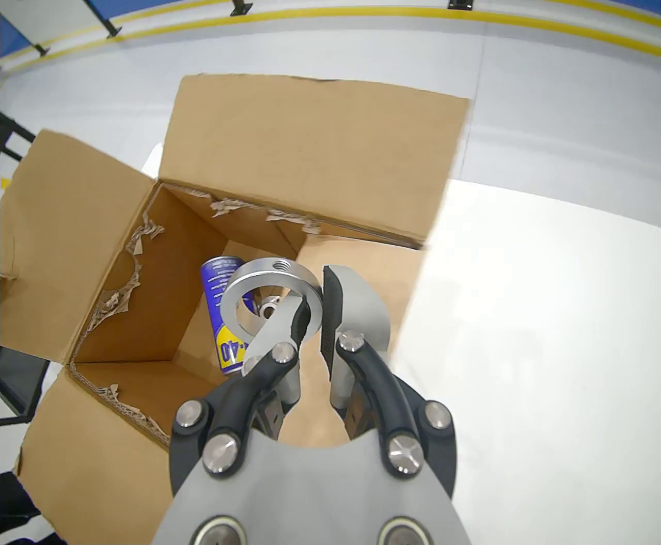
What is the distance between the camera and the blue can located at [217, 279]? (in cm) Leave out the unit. 34.5
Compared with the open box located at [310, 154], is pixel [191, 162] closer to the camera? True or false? False.
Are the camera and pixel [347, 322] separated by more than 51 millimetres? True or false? True.
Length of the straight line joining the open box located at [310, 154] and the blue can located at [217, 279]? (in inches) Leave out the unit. 8.4
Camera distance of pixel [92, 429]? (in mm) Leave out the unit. 219
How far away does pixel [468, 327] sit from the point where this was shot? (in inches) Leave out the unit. 13.2
